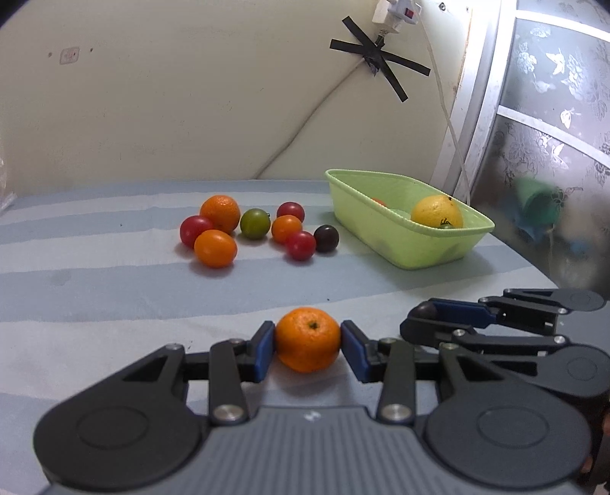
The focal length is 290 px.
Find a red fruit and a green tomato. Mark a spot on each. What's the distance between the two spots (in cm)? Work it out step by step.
Red fruit: at (299, 243), depth ≈ 23.2 cm
Green tomato: at (255, 224), depth ≈ 24.6 cm
Gap across the image ≈ 4.4 cm
Depth gap = 24.6 - 23.2 = 1.4 cm
Straight-line distance = √(gap across the image² + depth gap²) = √(4.4² + 1.4²) = 4.6 cm
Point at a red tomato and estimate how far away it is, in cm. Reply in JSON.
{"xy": [195, 224], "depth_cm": 21.2}
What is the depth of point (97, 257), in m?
0.189
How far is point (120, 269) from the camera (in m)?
0.185
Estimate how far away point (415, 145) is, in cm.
54.3
